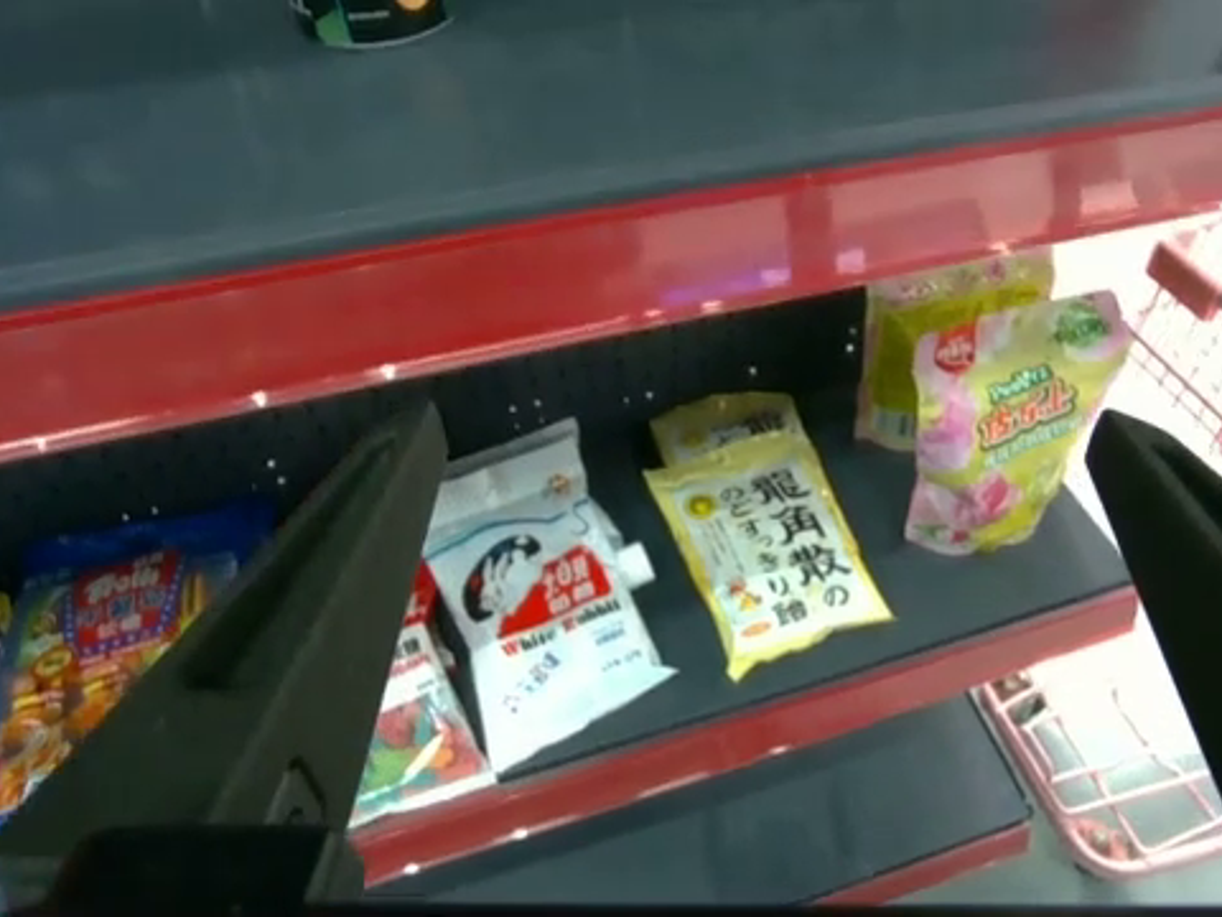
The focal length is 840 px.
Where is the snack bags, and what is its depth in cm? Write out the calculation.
Location: (775, 561)
Endpoints: (693, 578), (840, 515)
Size in the image = √((840 - 693)² + (578 - 515)²) = 160 px
Actual size ≈ 12.6 cm
Distance = focal length · actual size / size in the image = 840 · 12.6 / 160 = 66.2 cm
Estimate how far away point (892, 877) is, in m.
0.88
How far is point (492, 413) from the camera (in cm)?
68.3
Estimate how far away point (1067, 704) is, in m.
1.02
